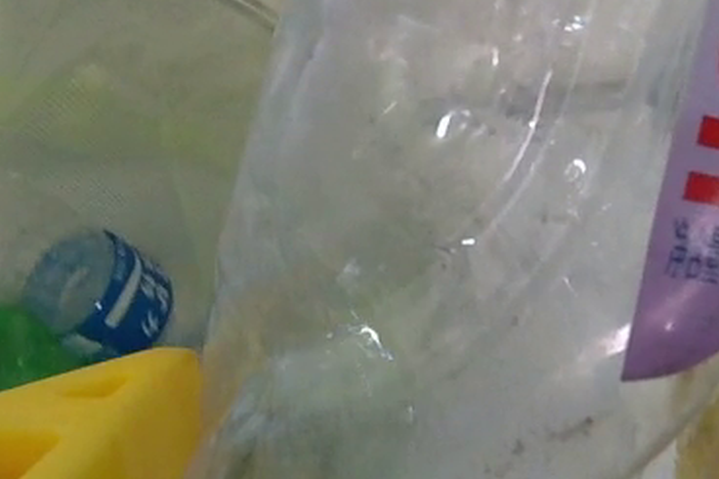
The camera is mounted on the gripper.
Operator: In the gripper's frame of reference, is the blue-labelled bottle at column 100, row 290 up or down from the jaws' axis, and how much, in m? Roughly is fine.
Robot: down: 0.17 m
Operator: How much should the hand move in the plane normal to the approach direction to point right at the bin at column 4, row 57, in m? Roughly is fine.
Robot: left: 0.18 m and down: 0.05 m
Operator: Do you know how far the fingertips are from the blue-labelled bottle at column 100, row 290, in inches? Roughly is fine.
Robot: 13 in
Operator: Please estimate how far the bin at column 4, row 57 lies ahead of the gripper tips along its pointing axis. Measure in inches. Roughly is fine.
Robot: 8 in
